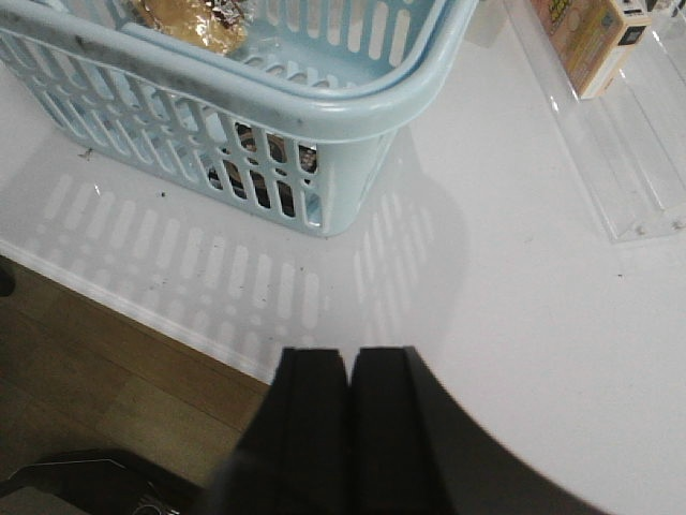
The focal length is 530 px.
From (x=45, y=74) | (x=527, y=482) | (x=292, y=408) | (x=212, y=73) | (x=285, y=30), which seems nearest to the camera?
(x=527, y=482)

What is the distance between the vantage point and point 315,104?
0.735ft

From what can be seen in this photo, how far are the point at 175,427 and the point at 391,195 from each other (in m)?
0.865

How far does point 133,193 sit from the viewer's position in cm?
41.7

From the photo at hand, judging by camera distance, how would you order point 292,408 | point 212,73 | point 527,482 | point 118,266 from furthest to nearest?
point 118,266
point 212,73
point 292,408
point 527,482

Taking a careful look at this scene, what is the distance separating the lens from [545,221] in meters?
0.421

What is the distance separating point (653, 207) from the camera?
0.431 m

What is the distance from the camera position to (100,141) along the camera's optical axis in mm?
400

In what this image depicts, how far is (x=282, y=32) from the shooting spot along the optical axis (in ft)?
1.546

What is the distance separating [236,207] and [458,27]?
0.225 metres

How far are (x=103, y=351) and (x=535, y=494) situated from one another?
122.0 cm

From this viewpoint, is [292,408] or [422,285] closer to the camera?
[292,408]

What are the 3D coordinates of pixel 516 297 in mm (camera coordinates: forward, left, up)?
(390, -130, -39)

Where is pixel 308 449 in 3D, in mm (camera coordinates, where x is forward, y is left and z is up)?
(80, 5, -31)

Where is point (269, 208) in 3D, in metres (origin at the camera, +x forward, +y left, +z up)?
(0.385, 0.051, 0.027)

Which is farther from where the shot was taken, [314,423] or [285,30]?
[285,30]

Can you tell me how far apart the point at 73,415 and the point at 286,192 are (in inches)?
38.16

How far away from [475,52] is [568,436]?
1.128 feet

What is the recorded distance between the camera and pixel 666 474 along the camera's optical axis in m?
0.339

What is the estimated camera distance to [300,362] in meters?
0.108

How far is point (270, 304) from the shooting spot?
15.00 inches

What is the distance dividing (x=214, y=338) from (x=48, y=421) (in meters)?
0.920

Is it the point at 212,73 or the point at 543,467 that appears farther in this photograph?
the point at 543,467
